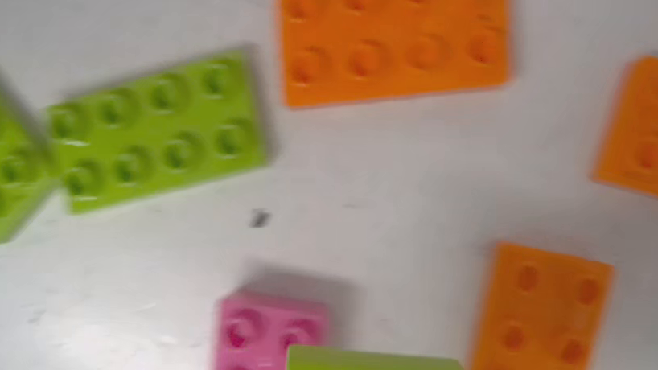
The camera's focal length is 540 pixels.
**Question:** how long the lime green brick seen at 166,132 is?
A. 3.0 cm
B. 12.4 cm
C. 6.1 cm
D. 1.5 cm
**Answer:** C

